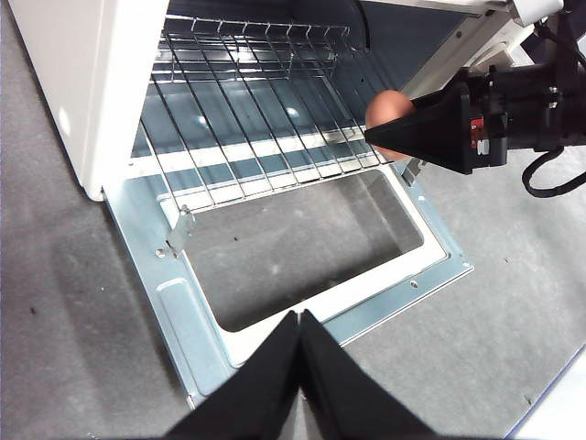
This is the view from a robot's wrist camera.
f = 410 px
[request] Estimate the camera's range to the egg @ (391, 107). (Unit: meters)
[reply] 0.334 meters
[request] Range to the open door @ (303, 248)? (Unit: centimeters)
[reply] 37.3 centimeters
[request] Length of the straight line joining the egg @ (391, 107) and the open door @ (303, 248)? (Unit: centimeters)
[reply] 14.1 centimeters
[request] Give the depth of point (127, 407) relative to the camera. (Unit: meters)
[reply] 0.253 meters
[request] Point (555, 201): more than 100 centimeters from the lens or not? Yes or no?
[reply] No
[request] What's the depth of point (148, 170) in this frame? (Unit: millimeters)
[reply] 293 millimeters
